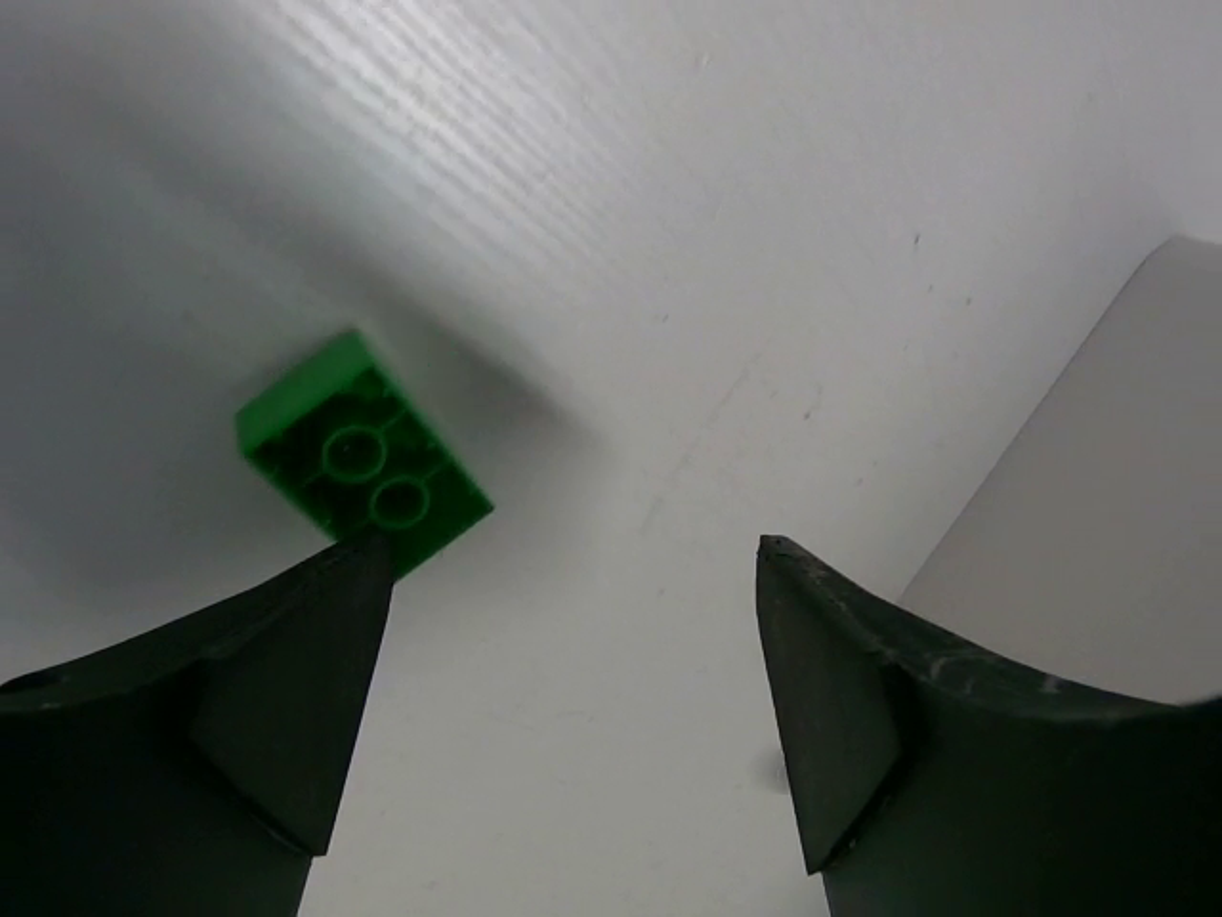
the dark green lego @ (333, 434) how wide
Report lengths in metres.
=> about 0.031 m
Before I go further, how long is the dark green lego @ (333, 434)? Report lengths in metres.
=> about 0.050 m
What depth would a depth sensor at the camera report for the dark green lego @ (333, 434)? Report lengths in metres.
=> about 0.152 m
